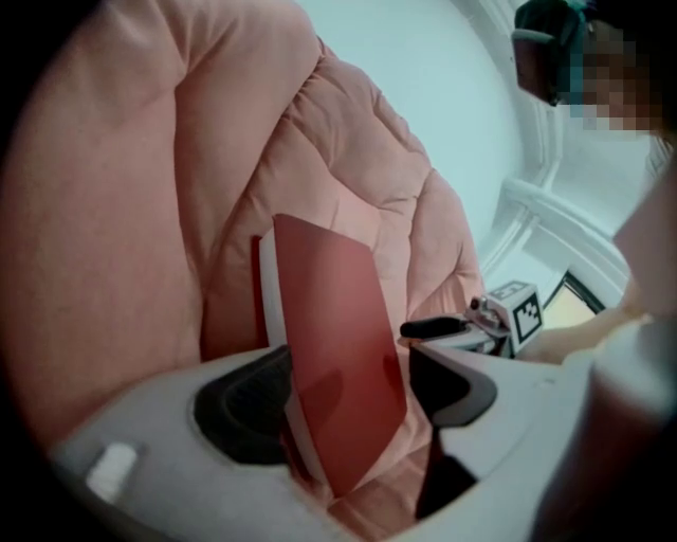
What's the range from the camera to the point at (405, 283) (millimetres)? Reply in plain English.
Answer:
From where the picture was taken, the point at (405, 283) is about 342 mm away.
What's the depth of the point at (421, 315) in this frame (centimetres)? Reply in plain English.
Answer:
Along the camera's viewing axis, the point at (421, 315) is 32.2 cm out.
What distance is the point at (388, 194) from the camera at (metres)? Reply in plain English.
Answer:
In this image, the depth of the point at (388, 194) is roughly 0.297 m.
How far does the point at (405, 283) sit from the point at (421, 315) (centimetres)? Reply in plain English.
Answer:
The actual distance between the point at (421, 315) and the point at (405, 283) is close to 8.1 cm.
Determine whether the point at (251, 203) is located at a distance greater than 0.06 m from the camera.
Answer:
yes
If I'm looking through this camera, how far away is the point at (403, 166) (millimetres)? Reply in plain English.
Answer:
The point at (403, 166) is at a depth of 278 mm.
